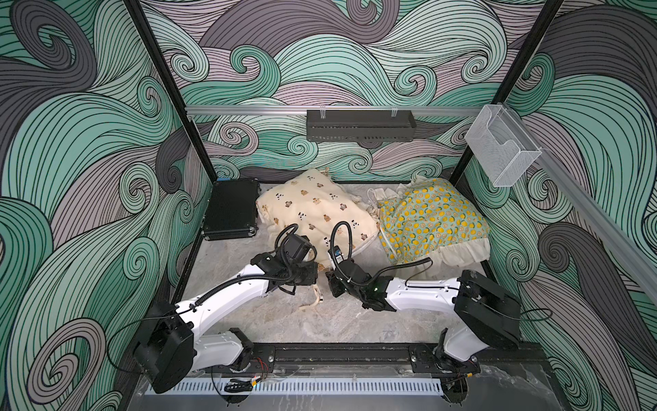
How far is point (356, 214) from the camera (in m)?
1.001
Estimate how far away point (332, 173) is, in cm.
125.0
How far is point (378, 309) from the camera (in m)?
0.624
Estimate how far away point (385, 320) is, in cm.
82.9
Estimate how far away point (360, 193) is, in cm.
119.5
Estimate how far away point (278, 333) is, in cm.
80.3
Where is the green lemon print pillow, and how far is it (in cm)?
(421, 219), 102.2 cm
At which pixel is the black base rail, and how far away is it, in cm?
(395, 360), 75.7 cm
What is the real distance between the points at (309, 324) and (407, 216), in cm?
58.0
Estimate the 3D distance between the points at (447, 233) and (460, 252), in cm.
9.6
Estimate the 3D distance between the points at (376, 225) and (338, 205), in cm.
17.4
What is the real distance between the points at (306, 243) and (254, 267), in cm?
14.7
